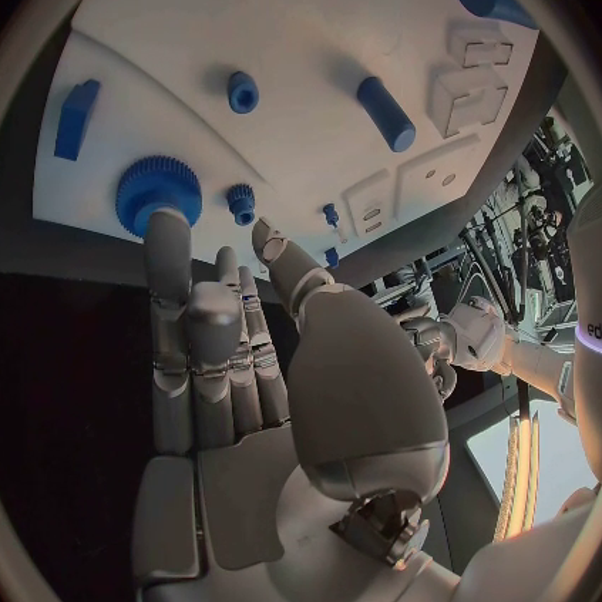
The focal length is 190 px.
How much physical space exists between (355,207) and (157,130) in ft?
0.633

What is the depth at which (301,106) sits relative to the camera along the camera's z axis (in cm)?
8.9

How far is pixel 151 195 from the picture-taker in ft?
0.294

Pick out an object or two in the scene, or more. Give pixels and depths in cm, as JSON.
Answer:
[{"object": "blue toothed gear", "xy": [157, 189], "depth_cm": 9.1}, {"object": "smaller blue gear", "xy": [242, 197], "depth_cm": 13.2}]

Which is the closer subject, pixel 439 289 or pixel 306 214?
pixel 306 214

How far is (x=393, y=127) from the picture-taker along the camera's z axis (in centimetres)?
7.5

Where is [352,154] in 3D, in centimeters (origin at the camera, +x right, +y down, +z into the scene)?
(4.3, -9.8, 14.0)

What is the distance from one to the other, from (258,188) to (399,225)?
0.260 m

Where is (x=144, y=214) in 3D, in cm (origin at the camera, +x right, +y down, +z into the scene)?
(-9.6, -4.5, 9.1)

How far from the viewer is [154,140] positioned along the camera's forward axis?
0.075 metres

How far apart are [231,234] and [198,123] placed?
106 millimetres

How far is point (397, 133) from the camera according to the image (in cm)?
7.5

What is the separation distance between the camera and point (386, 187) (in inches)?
7.40

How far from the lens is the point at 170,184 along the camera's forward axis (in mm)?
93

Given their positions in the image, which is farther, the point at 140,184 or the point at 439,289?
the point at 439,289

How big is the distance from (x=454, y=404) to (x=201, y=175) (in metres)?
3.309

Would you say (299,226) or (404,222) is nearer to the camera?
(299,226)

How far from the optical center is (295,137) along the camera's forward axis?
10.7cm
